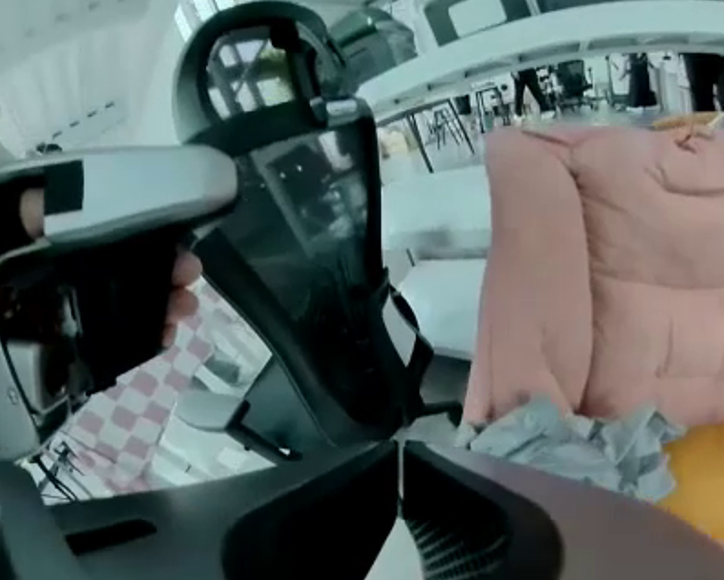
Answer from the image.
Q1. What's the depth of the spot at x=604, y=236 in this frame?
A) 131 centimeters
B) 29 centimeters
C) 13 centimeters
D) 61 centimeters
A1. B

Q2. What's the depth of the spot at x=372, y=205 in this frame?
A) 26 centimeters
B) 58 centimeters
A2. B

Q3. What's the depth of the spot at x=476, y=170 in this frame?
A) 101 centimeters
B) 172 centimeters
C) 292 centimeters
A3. A

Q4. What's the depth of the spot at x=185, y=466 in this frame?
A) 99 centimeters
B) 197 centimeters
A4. A

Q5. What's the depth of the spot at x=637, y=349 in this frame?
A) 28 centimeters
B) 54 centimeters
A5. A

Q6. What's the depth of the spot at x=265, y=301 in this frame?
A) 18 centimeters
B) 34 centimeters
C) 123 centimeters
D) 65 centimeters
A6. B

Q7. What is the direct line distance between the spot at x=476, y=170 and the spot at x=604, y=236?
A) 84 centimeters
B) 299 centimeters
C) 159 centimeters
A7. A

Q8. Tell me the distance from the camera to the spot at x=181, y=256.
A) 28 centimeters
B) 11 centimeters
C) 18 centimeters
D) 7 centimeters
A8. B

